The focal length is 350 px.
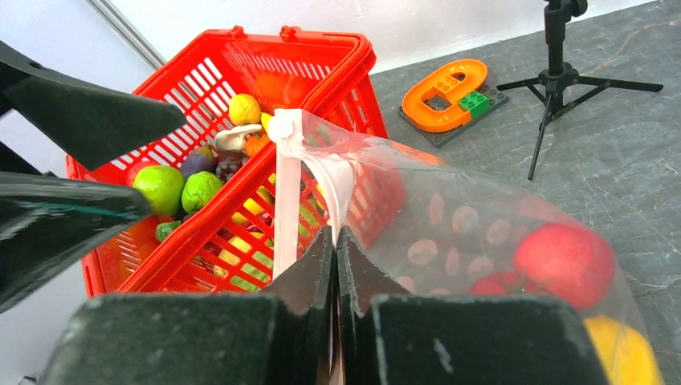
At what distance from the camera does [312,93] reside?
0.292 m

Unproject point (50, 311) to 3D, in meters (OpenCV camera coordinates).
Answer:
(-0.591, 0.242, 0.704)

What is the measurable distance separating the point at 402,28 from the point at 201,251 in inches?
22.95

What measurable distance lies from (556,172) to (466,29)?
35.6cm

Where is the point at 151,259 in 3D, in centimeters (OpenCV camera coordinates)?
(-13.8, 4.9, 25.5)

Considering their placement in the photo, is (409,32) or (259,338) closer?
(259,338)

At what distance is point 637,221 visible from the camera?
340 millimetres

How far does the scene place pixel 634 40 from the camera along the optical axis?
0.474m

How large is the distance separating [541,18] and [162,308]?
72.2cm

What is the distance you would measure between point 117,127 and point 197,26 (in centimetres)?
70.8

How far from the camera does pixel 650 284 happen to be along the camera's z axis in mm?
307

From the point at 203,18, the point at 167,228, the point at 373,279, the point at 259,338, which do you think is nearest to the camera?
the point at 259,338

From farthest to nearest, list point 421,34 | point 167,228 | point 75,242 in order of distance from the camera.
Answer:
point 421,34 > point 167,228 > point 75,242

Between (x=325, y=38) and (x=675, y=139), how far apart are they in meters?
0.389

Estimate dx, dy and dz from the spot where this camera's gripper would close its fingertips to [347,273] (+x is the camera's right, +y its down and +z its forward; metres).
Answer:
(0.004, 0.004, -0.058)

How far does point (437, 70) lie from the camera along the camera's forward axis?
0.637 m

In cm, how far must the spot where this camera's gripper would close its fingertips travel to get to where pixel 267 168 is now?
14.0

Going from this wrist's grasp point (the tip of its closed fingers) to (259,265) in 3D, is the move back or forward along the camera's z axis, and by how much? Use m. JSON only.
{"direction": "forward", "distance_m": 0.170}

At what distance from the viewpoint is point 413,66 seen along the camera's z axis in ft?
2.231

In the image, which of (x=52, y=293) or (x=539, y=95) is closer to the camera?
(x=539, y=95)

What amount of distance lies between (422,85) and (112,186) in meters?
0.535

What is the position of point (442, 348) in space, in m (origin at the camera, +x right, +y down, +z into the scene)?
(0.009, 0.014, 0.030)

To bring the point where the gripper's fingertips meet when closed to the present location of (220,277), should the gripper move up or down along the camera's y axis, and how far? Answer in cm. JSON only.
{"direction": "down", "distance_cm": 5.8}

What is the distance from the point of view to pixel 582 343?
0.101 feet

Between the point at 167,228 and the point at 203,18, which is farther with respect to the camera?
the point at 203,18

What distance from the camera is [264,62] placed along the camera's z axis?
507 mm

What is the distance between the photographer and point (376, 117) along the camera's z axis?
1.167 ft
